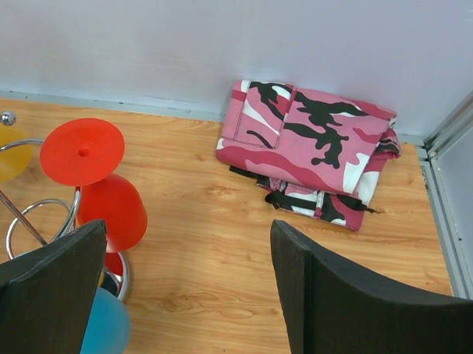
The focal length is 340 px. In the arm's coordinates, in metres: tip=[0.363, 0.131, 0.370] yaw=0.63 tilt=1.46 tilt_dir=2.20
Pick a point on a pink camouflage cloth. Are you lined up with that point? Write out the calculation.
Pink camouflage cloth: pixel (310, 140)
Going straight down, the gripper lands at: (190, 348)
Error right in the image: about 0.182 m
Error up in the image: about 0.287 m
Image right, in the arm's axes = (cos(yaw), sin(yaw)) = (cos(0.63), sin(0.63)) = (0.808, 0.589)
Image up, in the arm's axes = (-sin(yaw), cos(yaw)) = (-0.589, 0.808)
Move = error right * image right + error up * image up = 0.182 * (0.808, 0.589) + 0.287 * (-0.589, 0.808) = (-0.022, 0.339) m
New position = tip + move = (0.363, 0.131) + (-0.022, 0.339) = (0.341, 0.470) m
Length of the move = sqrt((-0.022)^2 + 0.339^2) = 0.340 m
Lined up (within 0.02 m)? 0.340 >= 0.02, so no
